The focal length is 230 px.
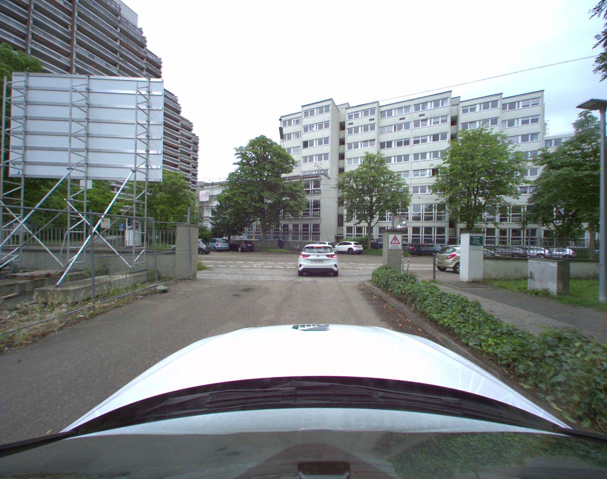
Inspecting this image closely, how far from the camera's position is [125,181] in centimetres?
781

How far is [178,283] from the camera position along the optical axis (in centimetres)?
727

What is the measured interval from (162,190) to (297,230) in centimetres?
2070

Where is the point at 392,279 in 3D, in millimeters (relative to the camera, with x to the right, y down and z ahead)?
(2212, 1055, 5921)

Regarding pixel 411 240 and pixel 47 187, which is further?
pixel 411 240

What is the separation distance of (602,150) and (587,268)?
19.0 feet

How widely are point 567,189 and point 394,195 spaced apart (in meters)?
15.8

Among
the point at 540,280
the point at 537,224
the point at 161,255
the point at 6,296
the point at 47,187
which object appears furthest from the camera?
the point at 537,224

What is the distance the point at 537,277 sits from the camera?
21.2 feet

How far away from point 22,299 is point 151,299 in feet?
9.17

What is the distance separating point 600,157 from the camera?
519 cm

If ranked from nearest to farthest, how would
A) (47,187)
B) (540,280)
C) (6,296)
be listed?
(6,296) < (540,280) < (47,187)

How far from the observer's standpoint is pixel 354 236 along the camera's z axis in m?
40.4

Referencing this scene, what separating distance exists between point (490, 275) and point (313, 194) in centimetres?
2985

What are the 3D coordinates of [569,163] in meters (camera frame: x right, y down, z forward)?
(15.50, -4.35, 13.44)

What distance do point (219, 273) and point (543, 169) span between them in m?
20.6

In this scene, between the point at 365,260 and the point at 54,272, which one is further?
the point at 365,260

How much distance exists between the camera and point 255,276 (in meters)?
9.40

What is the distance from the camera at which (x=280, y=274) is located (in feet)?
34.3

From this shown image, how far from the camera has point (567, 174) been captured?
1279 cm

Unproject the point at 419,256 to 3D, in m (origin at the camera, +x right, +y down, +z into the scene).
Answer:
(12.90, 2.06, 26.18)

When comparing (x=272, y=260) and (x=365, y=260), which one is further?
(x=365, y=260)

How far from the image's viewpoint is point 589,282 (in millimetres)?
7125
